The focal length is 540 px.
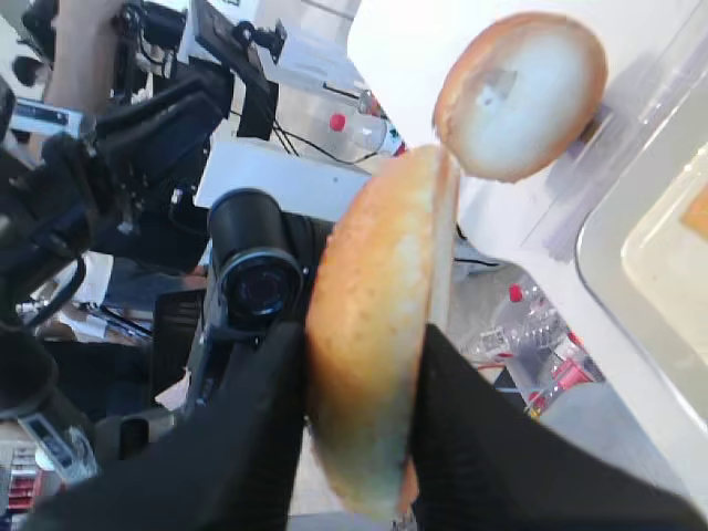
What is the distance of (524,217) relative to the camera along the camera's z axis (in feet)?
1.193

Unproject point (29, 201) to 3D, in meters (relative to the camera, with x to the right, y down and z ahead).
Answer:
(-0.198, -0.028, 0.329)

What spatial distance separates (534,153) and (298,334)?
0.248 metres

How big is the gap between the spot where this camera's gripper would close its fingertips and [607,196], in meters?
0.211

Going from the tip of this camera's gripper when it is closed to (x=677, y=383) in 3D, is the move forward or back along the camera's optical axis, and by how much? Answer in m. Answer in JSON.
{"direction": "forward", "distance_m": 0.119}

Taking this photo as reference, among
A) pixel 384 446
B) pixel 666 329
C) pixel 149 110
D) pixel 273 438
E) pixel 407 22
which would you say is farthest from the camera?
pixel 407 22

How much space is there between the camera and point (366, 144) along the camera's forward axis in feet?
3.627

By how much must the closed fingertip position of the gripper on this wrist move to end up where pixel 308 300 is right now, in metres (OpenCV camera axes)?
(-0.037, 0.014, 0.288)

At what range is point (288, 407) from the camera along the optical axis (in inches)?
3.78

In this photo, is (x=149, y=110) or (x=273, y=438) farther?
(x=149, y=110)

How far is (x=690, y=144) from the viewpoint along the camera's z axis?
0.874 feet

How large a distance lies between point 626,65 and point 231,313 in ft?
0.986

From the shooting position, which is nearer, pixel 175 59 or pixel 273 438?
pixel 273 438

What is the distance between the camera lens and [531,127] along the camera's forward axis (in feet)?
0.999

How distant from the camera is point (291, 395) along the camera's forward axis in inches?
3.92

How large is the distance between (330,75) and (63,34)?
622mm

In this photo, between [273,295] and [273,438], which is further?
[273,295]

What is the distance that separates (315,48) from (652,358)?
100.3cm

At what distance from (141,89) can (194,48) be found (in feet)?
1.388

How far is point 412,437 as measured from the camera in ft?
0.355

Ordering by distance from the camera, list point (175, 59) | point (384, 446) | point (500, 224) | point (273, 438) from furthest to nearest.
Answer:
point (175, 59) > point (500, 224) > point (384, 446) > point (273, 438)

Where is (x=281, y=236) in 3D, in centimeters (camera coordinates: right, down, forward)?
(-5.7, -0.9, 40.9)

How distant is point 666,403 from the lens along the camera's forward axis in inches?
10.44

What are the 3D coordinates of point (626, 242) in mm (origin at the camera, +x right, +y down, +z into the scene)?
(145, -3, 294)

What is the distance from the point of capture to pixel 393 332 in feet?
0.333

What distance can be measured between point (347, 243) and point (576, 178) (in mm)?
260

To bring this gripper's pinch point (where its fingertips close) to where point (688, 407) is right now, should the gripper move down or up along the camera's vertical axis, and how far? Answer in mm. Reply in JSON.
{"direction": "down", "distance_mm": 43}
